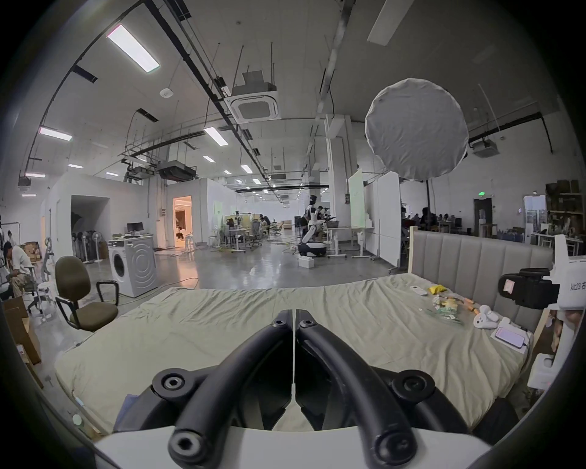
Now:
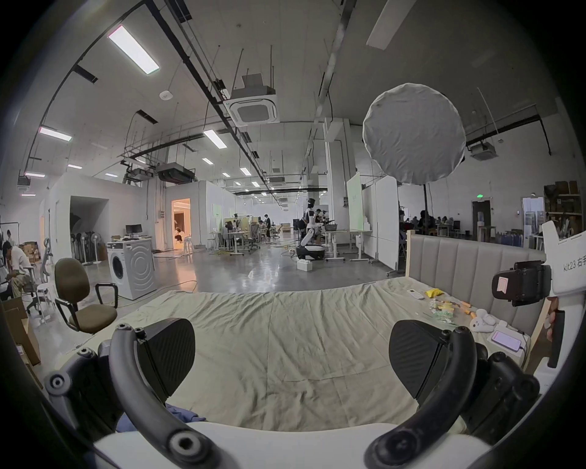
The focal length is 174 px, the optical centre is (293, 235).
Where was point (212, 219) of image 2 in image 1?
[214, 216]
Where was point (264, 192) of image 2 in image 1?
[265, 190]
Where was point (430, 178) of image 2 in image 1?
[432, 173]
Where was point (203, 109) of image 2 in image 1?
[203, 106]
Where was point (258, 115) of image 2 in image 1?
[259, 112]
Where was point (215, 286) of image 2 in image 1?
[217, 283]
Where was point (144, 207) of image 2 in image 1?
[145, 205]
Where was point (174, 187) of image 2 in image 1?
[175, 185]
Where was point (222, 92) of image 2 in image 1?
[223, 89]
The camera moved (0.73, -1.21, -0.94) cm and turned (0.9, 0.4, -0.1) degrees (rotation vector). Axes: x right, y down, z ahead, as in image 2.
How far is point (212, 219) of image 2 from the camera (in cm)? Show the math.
Same point in image 1: (214, 216)
Lens distortion: small
Corrected for the turn = (214, 216) rotated by (-0.9, -0.4, 0.1) degrees = (213, 219)
Shift in x = 213 - 212 = 1 px, too small to triangulate
Depth ≈ 705.8 cm
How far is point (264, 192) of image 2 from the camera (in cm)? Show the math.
Same point in image 1: (265, 190)
Lens distortion: small
Corrected for the turn = (265, 190) rotated by (-0.9, -0.4, 0.1) degrees = (264, 193)
Shift in y = 193 - 192 = 1 px, too small to triangulate
Depth ≈ 769.9 cm
